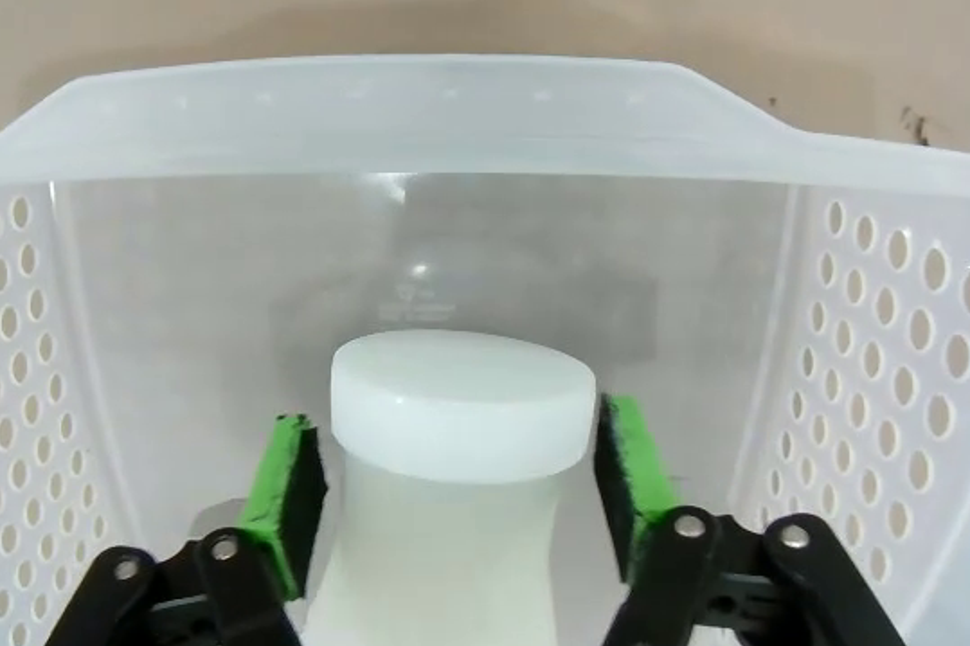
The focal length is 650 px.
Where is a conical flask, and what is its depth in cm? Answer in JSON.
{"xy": [450, 402], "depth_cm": 11.3}
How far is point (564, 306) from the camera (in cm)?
15.3
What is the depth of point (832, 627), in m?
0.07
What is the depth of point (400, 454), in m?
0.12
